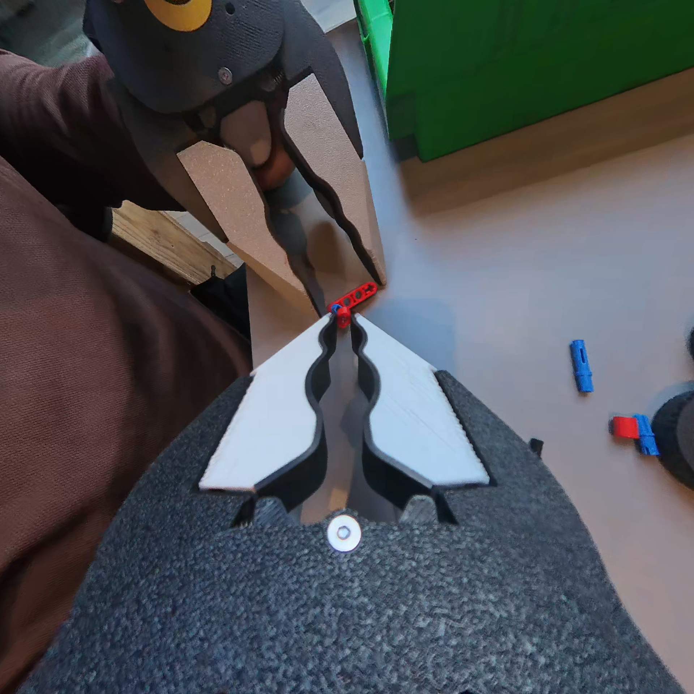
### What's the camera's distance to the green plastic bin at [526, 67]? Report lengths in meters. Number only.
0.145

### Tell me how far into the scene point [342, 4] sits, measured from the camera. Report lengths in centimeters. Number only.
26.9

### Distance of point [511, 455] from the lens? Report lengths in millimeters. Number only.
70

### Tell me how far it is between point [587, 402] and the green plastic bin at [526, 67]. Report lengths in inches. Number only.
6.5

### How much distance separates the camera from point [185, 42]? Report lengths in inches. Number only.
4.6

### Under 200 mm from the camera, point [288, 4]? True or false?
true

